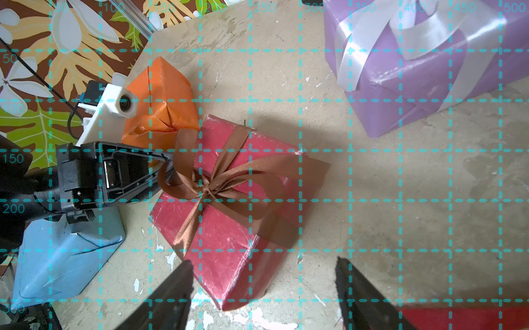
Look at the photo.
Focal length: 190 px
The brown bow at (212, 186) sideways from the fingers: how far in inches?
1.8 in to the left to line up with the brown bow at (212, 186).

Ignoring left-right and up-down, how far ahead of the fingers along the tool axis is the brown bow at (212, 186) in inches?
About 3.0 in, forward only.

